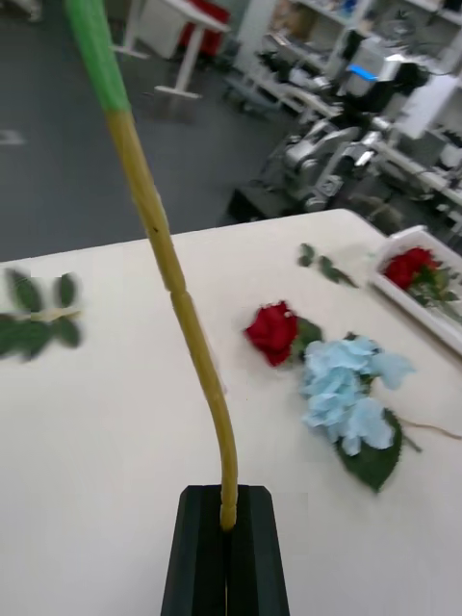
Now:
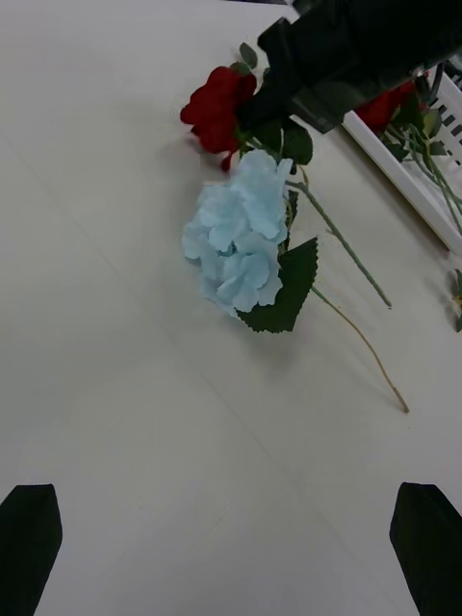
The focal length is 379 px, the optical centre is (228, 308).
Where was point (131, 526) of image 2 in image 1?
[304, 540]
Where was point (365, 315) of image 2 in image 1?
[422, 418]
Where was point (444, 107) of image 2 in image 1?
[448, 267]
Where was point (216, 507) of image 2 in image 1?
[350, 537]
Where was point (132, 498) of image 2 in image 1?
[301, 523]
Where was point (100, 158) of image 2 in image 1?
[242, 322]
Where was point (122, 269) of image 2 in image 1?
[267, 386]
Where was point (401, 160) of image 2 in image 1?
[425, 306]
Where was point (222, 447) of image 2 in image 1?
[346, 499]
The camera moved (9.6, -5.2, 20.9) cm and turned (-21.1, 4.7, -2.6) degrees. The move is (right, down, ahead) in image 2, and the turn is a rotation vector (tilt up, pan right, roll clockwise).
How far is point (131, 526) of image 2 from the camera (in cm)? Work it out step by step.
Match in image 1: (304, 540)
Lens distortion: small
Without the rotation = (304, 540) rotated by (21.1, -4.7, 2.6) degrees = (258, 378)
Parallax in y = 378 - 526 = -148 px
Pixels from centre = 378 - 308 = 70 px
Depth = (focal length * move down - pixels from centre * move ahead) / parallax = (379 * (-5.2) - 70 * 20.9) / (-148) = (-1970.8 - 1463) / (-148) = -3433.8 / (-148) = 23.2 cm
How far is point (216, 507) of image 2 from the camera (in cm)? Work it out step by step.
Match in image 1: (350, 537)
Lens distortion: small
Without the rotation = (350, 537) rotated by (21.1, -4.7, 2.6) degrees = (297, 376)
Parallax in y = 376 - 507 = -131 px
Pixels from centre = 376 - 308 = 68 px
Depth = (focal length * move down - pixels from centre * move ahead) / parallax = (379 * (-5.2) - 68 * 20.9) / (-131) = (-1970.8 - 1421.2) / (-131) = -3392 / (-131) = 25.9 cm
